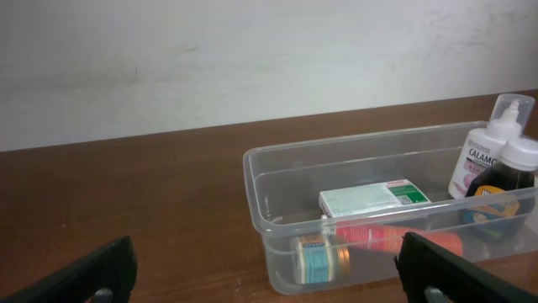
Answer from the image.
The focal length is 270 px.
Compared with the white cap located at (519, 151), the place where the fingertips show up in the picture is lower.
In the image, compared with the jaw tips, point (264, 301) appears lower.
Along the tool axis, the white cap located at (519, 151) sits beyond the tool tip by 6 inches.
